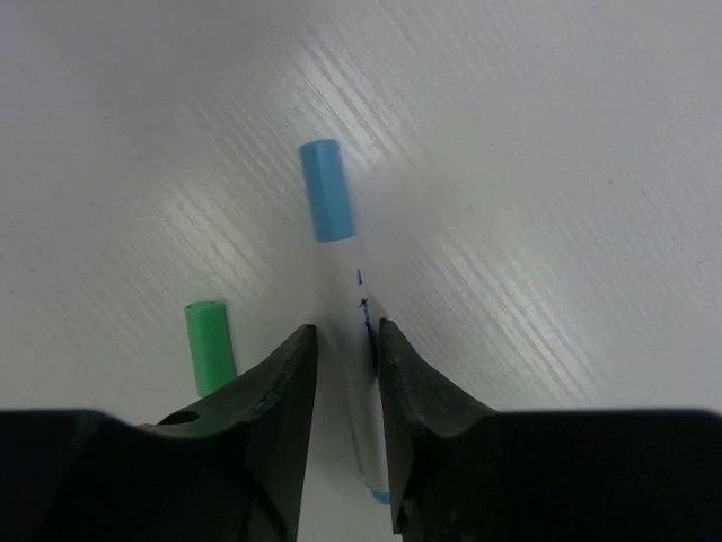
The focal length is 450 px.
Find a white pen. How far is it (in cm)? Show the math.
Position in the image: (350, 326)
Edges: (319, 140), (372, 493)
Apparent size = sqrt((372 - 319)**2 + (493 - 140)**2) = 357 px
Real size ~ 12.4 cm
Distance = focal length * real size / apparent size = 450 * 12.4 / 357 = 15.6 cm
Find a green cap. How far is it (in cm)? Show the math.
Position in the image: (209, 338)
Edges: (191, 351), (230, 344)
Apparent size = sqrt((230 - 191)**2 + (351 - 344)**2) = 40 px
Real size ~ 1.2 cm
Distance = focal length * real size / apparent size = 450 * 1.2 / 40 = 13.5 cm
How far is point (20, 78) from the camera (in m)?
0.14
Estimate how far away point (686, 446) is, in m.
0.03
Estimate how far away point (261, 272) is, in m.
0.15
